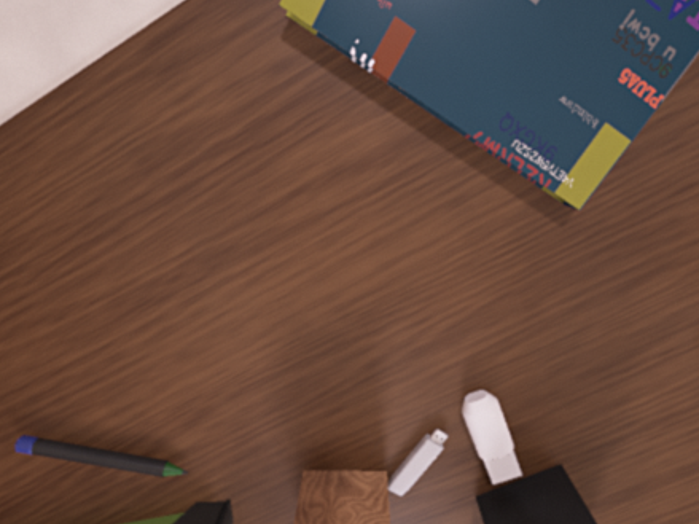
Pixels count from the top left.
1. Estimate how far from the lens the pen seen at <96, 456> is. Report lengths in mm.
Around 251 mm.
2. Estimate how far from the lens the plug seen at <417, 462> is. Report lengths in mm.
Around 247 mm.
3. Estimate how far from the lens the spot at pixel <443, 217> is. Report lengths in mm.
Around 220 mm.
